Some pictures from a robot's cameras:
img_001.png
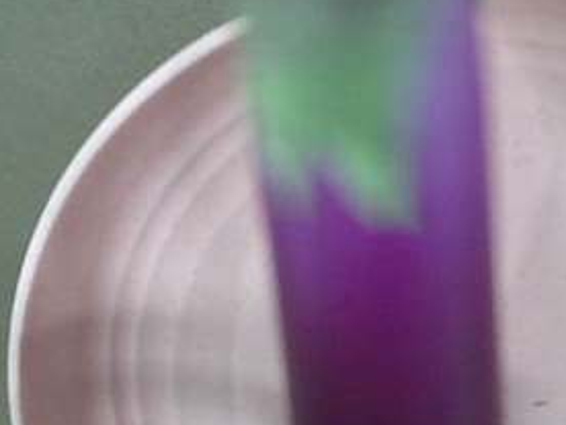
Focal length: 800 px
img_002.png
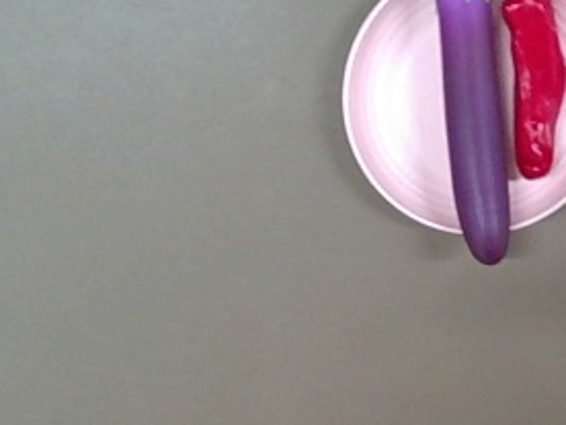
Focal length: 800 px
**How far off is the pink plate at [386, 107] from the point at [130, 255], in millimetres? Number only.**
233

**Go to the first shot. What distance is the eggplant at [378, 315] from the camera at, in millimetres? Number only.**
132

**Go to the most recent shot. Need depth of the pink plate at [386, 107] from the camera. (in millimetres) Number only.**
591

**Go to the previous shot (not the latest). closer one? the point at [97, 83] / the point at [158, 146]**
point at [158, 146]

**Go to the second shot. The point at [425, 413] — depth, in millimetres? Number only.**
639

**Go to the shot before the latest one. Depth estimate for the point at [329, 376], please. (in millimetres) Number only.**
136

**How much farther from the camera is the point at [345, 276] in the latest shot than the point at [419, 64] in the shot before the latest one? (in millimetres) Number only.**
503

